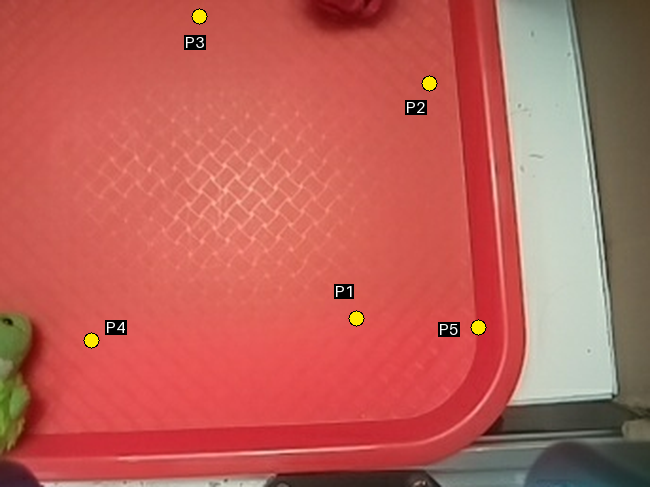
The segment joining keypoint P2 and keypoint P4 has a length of 8.7 in.
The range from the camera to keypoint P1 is 12.5 in.
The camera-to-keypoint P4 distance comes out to 11.9 in.
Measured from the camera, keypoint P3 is 13.1 in away.
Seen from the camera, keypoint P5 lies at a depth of 12.5 in.
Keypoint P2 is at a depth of 13.4 in.
